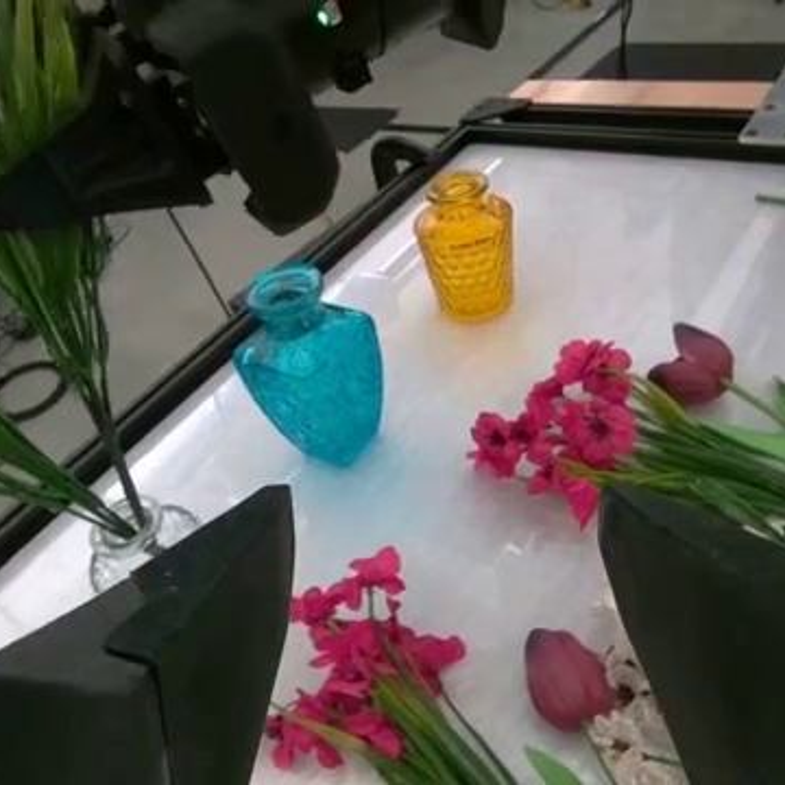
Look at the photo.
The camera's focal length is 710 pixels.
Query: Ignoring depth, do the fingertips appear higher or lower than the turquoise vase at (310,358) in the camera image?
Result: Lower.
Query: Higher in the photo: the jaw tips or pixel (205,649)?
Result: The jaw tips.
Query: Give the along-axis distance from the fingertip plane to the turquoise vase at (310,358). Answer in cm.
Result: About 30.0 centimeters.
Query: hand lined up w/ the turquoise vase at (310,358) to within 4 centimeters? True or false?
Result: False.
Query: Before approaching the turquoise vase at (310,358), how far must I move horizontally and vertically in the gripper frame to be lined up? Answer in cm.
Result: Left by 5.0 centimeters and down by 6.3 centimeters.
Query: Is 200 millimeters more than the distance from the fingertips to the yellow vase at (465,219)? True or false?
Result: False.
